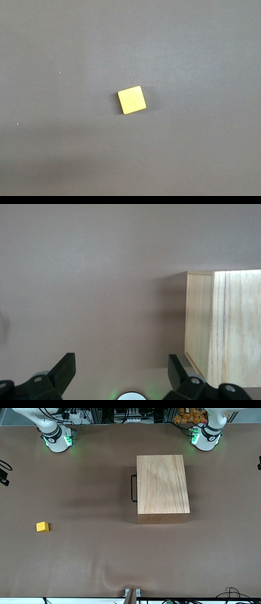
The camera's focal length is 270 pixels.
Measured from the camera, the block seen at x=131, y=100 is 586 mm away.
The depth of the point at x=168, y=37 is 620 mm.
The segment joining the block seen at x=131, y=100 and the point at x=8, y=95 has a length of 285 mm.
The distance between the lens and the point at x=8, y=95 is 607 mm.
